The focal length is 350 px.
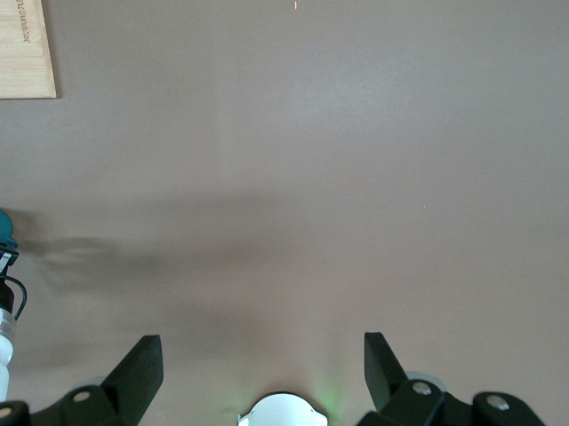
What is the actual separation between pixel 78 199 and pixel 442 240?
681 mm

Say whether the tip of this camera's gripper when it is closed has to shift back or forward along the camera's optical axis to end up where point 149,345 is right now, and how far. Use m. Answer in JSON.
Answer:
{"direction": "back", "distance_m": 0.026}

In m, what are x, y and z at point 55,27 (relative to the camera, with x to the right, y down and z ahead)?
(-0.386, -0.313, 0.569)

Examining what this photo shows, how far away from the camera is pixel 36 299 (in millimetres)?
673

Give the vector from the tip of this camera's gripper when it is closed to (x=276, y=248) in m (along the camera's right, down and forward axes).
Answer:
(-0.009, 0.004, 0.485)

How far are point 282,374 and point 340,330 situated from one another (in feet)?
0.506

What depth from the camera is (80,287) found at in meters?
0.667

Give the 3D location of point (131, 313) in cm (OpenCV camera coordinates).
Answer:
(-30.9, 19.8, 67.9)

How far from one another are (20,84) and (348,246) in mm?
639

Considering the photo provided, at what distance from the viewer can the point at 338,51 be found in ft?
1.889

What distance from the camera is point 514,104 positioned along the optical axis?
59.2cm

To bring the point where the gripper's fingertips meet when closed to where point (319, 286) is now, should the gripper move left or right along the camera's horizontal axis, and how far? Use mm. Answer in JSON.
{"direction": "right", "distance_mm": 74}

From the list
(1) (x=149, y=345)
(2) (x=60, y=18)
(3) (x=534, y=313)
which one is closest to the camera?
(1) (x=149, y=345)

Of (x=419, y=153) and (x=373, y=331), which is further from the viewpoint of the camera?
(x=373, y=331)

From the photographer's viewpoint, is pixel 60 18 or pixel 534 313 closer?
pixel 60 18

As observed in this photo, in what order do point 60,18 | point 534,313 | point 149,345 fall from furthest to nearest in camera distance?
point 534,313 → point 60,18 → point 149,345

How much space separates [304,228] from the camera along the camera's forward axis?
25.22 inches

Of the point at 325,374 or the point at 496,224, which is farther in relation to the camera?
the point at 325,374

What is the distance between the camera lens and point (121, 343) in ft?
2.274

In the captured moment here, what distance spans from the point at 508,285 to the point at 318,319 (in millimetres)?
375

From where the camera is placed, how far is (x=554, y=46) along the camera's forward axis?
1.874 feet

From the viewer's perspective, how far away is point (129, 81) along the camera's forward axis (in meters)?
0.587

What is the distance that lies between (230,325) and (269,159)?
33.7cm

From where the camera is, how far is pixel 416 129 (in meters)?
0.602

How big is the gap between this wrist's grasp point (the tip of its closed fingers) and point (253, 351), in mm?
577

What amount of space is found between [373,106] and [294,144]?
15.1cm

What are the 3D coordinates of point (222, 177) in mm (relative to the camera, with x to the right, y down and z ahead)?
(-115, -67, 621)
